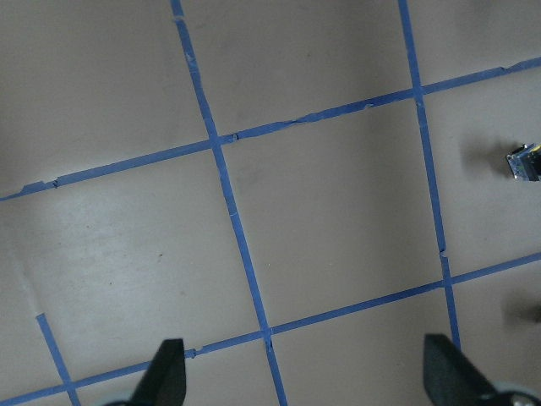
Give me the range from the camera to the spot at pixel (x=92, y=29). Measure in cm.
Answer: 40.4 cm
Let me know the depth of the spot at pixel (x=401, y=284). Measure in cm.
Answer: 49.5 cm
Please report the distance between the lens and the spot at pixel (x=401, y=231). Measure in cm.
Answer: 48.1 cm
Q: distance between the spot at pixel (x=471, y=34) and the spot at pixel (x=401, y=231)? Measure in cm.
Answer: 23.9 cm
For this image, is the spot at pixel (x=310, y=213) less than 30 cm away from the camera? Write 1 for yes and 0 for no.
Answer: 0
Can you tell how far the spot at pixel (x=423, y=260) is from the camera? Measure in cm.
Answer: 49.1 cm
How far from the camera would you say the spot at pixel (x=62, y=236) is? Measure in cm.
Answer: 44.1 cm
